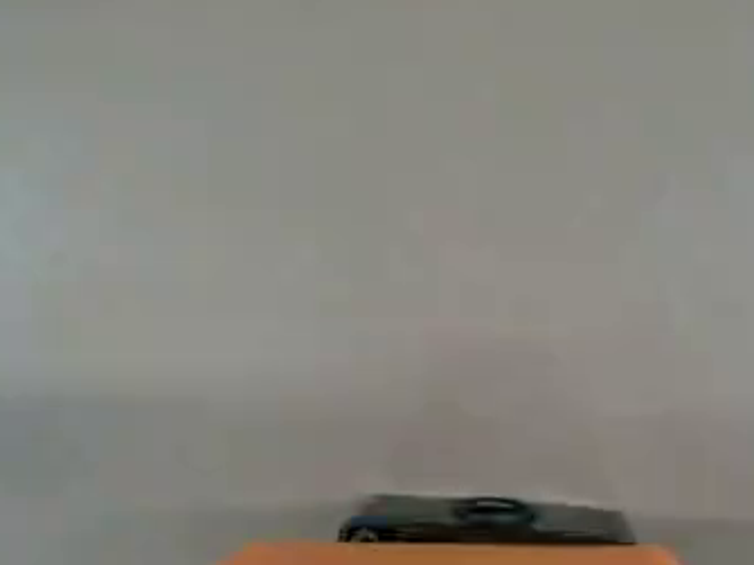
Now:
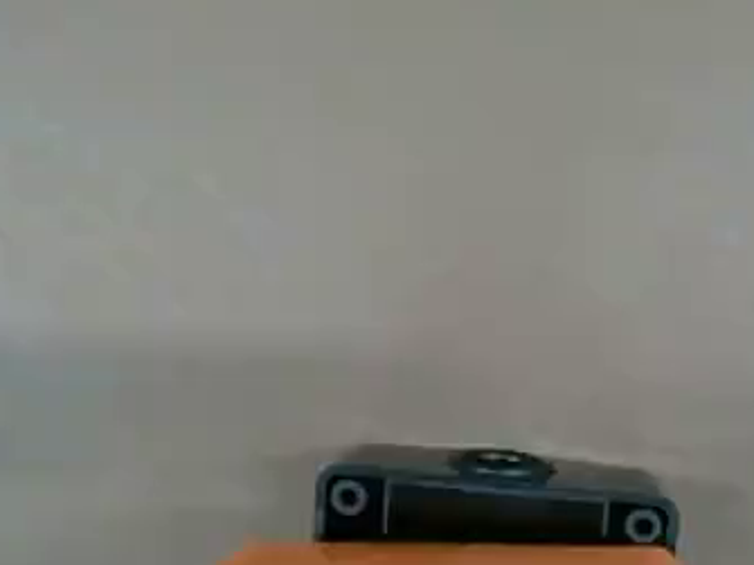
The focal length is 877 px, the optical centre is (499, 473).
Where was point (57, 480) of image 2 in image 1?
[109, 534]
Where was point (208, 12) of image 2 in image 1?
[232, 132]
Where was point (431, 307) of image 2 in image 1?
[429, 375]
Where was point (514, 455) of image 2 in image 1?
[505, 502]
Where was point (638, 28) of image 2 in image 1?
[599, 133]
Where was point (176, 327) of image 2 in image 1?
[210, 399]
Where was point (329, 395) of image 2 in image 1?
[344, 453]
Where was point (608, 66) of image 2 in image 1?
[575, 166]
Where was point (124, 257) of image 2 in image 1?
[165, 341]
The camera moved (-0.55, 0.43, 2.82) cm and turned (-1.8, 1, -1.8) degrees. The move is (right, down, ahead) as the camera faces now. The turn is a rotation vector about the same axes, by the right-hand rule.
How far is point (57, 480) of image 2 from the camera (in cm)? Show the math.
Match in image 1: (109, 534)
Lens distortion: small
Corrected for the turn = (109, 534) rotated by (1.8, -1, 1.8) degrees = (90, 494)
Disparity in x = 90 - 57 = 33 px
Pixels from centre = 90 - 499 = -409 px
Depth = (focal length × move right - pixels from centre × move ahead) / disparity = (877 × (-0.55) - (-409) × 2.82) / 33 = (-482.35 - (-1153.38)) / 33 = 671.03 / 33 = 20.3 cm
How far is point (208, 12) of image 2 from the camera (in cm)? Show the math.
Match in image 1: (232, 132)
Lens distortion: small
Corrected for the turn = (232, 132) rotated by (1.8, -1, 1.8) degrees = (223, 89)
Disparity in y = 89 - 12 = 77 px
Pixels from centre = 89 - 473 = -384 px
Depth = (focal length × move down - pixels from centre × move ahead) / disparity = (877 × 0.43 - (-384) × 2.82) / 77 = (377.11 - (-1082.88)) / 77 = 1459.99 / 77 = 19.0 cm
